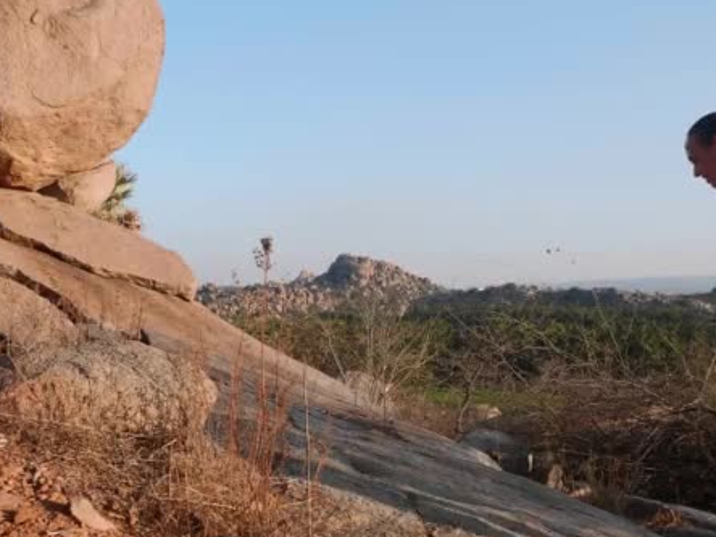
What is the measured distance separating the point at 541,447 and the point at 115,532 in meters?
5.00

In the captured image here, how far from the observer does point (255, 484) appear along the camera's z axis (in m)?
3.17

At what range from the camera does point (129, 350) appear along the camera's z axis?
3.90 metres

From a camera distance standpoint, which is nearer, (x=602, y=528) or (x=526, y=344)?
(x=602, y=528)

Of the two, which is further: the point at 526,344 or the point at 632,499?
the point at 526,344

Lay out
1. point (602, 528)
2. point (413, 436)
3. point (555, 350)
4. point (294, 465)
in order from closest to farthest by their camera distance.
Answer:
point (294, 465), point (602, 528), point (413, 436), point (555, 350)

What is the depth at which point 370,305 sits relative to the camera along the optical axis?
31.1ft

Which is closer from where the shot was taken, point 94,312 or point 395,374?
point 94,312

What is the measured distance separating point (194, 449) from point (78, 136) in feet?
16.4

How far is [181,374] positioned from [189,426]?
1.06ft

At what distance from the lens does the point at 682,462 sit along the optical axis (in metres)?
7.10

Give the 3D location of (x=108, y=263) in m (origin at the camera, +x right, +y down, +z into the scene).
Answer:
(-1.95, -0.04, 7.71)

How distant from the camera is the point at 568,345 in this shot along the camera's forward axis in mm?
8576

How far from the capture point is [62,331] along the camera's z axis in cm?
492

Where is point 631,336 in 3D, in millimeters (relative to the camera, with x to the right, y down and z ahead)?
(2677, 664, 9695)

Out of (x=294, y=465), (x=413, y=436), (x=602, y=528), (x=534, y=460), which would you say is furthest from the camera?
(x=534, y=460)

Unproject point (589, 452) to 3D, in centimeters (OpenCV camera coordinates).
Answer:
(169, 134, 722)

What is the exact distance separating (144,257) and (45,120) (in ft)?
4.47

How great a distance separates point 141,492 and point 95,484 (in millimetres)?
154

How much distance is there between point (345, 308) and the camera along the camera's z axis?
10.5 m

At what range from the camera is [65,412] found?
3.52m

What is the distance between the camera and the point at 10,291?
5.12 metres

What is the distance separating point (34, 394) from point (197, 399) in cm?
59
